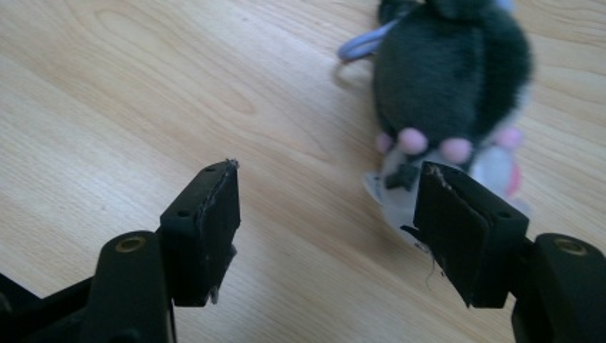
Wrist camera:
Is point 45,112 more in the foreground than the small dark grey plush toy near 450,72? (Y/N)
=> N
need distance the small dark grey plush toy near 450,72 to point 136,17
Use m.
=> roughly 0.165 meters
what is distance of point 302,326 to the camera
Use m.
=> roughly 0.152 meters
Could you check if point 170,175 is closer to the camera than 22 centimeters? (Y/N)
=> Y
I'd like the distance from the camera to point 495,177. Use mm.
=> roughly 98 millimeters
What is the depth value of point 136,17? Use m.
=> roughly 0.170 meters
